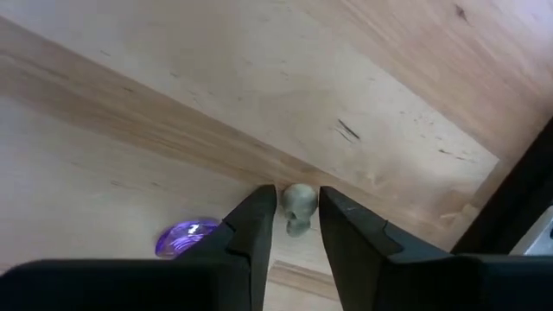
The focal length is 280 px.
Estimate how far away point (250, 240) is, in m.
0.065
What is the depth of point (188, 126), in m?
0.089
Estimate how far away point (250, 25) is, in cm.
8.4
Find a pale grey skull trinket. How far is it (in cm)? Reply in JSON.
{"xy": [299, 205], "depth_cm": 10.7}
